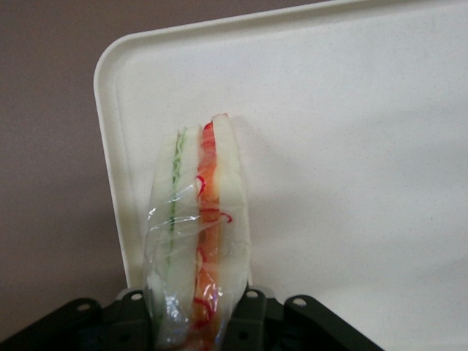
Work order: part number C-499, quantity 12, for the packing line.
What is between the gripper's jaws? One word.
Sandwich
Please find the distance between the sandwich seen at (198,234) and the gripper's fingertips.
5.1 cm
Operator question: how far should I jog the arm left/right and up/down to center on the tray seen at (351,146)?
9.4 cm right, 6.8 cm up
Along the approach vector, what's the offset from the TCP to the tray seen at (351,146)?
4.8 cm
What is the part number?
C-499
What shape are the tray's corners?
Rounded
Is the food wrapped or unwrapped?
Wrapped in clear plastic
